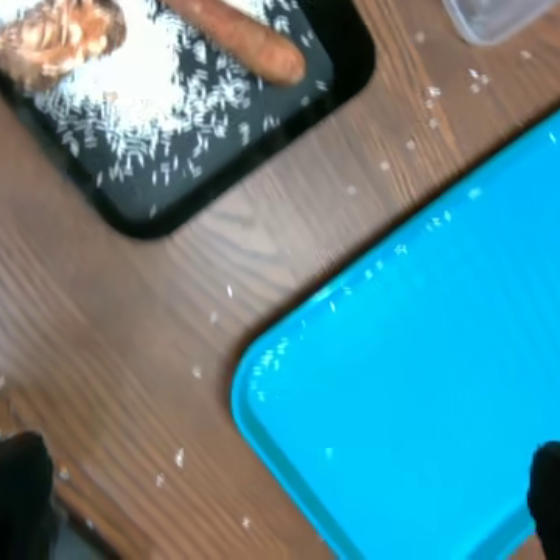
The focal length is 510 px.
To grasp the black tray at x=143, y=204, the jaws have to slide left.
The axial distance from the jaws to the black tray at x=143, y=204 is 22.2 centimeters.
